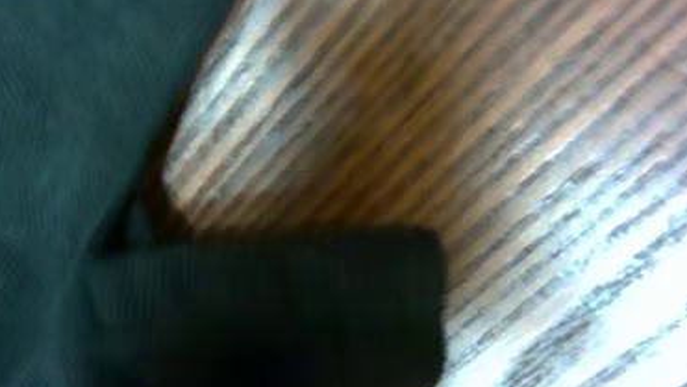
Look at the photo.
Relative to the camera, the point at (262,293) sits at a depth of 83 millimeters.
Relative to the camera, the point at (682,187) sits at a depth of 80 millimeters.
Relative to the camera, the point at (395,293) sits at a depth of 84 millimeters.
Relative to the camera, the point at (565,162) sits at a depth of 80 millimeters.
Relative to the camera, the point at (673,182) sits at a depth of 80 millimeters.
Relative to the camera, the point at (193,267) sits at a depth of 83 millimeters.
